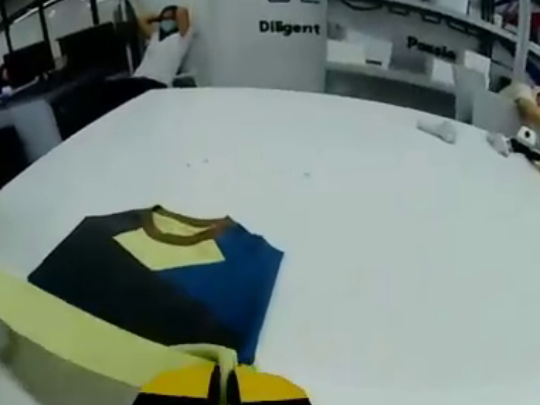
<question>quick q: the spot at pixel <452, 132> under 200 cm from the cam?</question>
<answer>yes</answer>
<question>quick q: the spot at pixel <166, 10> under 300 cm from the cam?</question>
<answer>yes</answer>
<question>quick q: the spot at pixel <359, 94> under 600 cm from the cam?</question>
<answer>yes</answer>
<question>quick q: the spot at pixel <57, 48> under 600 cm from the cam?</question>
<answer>yes</answer>
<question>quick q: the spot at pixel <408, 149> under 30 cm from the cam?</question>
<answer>no</answer>
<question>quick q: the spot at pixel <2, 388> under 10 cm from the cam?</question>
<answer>no</answer>
